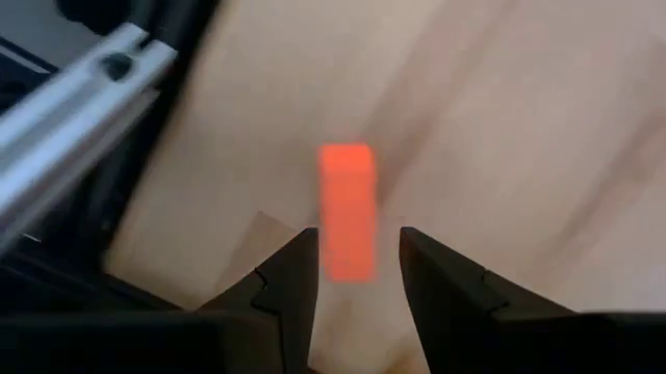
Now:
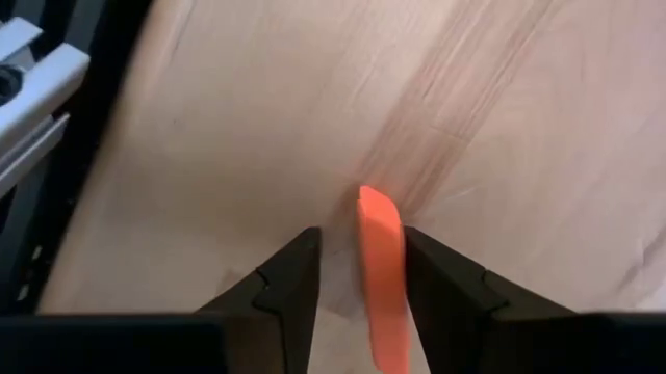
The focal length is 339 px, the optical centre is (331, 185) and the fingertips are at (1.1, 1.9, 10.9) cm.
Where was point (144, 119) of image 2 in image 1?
[203, 99]
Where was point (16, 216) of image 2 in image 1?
[110, 167]
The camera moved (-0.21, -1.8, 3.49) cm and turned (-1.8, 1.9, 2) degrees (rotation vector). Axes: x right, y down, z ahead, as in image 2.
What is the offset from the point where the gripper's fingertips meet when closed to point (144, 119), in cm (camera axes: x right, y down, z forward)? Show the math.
In image 1: (203, 99)
Lens distortion: small
Corrected for the turn = (203, 99) rotated by (1.8, -1.9, -2) degrees = (186, 91)
Parallax in x = 186 − 144 = 42 px
Pixels from centre = 186 − 331 = -145 px
Depth = (focal length × move right − pixels from centre × move ahead) / parallax = (339 × (-0.21) − (-145) × 3.49) / 42 = (-71.19 − (-506.05)) / 42 = 434.86 / 42 = 10.4 cm
Right of the camera = (x − centre x) × depth / focal length = (144 − 331) × 10.4 / 339 = -5.7 cm
Down from the camera = (y − centre y) × depth / focal length = (119 − 185) × 10.4 / 339 = -2.0 cm
From the fingertips = (right, down, depth) − fingertips = (-5.7, -2.0, 10.4) − (1.1, 1.9, 10.9) = (-6.8, -3.9, -0.5) cm
Between the fingers? no
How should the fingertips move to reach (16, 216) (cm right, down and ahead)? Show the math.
In image 1: (110, 167)
Lens distortion: small
Corrected for the turn = (110, 167) rotated by (1.8, -1.9, -2) degrees = (92, 164)
Parallax in x = 92 − 16 = 76 px
Pixels from centre = 92 − 331 = -239 px
Depth = (focal length × move right − pixels from centre × move ahead) / parallax = (339 × (-0.21) − (-239) × 3.49) / 76 = (-71.19 − (-834.11)) / 76 = 762.92 / 76 = 10.0 cm
Right of the camera = (x − centre x) × depth / focal length = (16 − 331) × 10.0 / 339 = -9.3 cm
Down from the camera = (y − centre y) × depth / focal length = (216 − 185) × 10.0 / 339 = 0.9 cm
From the fingertips = (right, down, depth) − fingertips = (-9.3, 0.9, 10.0) − (1.1, 1.9, 10.9) = (-10.4, -1.0, -0.9) cm
Between the fingers? no
